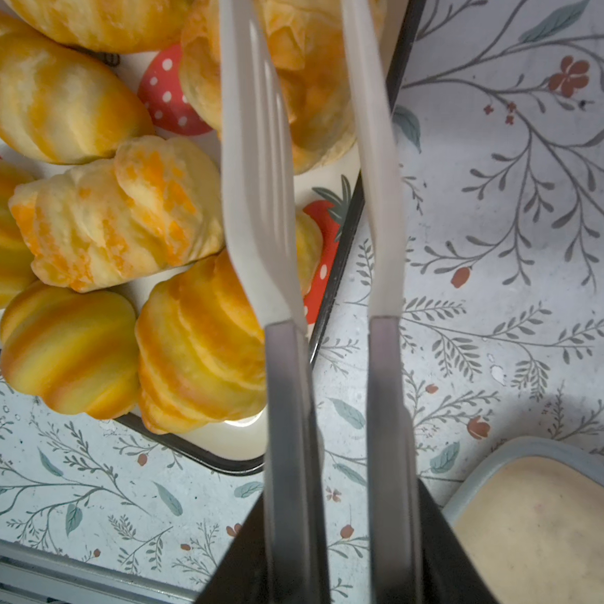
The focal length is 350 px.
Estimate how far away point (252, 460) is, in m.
0.214
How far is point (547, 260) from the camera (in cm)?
17.2
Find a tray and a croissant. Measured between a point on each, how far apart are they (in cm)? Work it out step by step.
Tray: at (227, 446), depth ≈ 22.1 cm
Croissant: at (54, 102), depth ≈ 17.1 cm
Offset across the image ≈ 18.9 cm
Depth offset = 22.1 - 17.1 = 5.0 cm
Distance = √(offset across the image² + depth offset²) = √(18.9² + 5.0²) = 19.6 cm
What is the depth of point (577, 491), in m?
0.152
